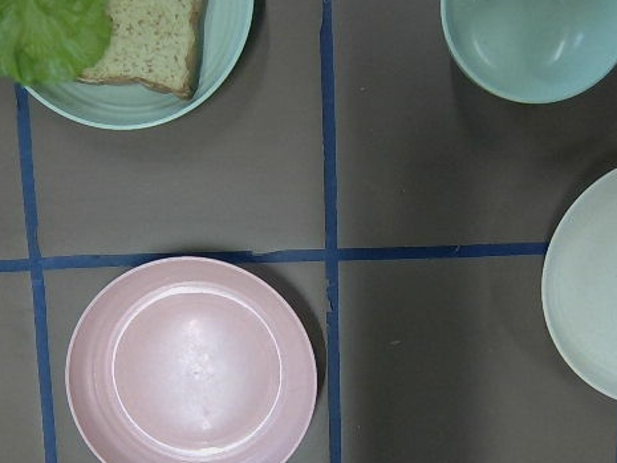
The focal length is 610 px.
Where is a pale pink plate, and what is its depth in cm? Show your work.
Position in the image: (193, 376)
Endpoints: (70, 343), (312, 410)
Apparent span = sqrt((312 - 70)**2 + (410 - 343)**2) = 251 px
Real span ~ 20.5 cm
Depth = focal length * real span / apparent span = 610 * 20.5 / 251 = 49.8 cm
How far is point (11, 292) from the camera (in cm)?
51.0
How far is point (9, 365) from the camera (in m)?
0.518
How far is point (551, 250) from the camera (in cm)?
47.3
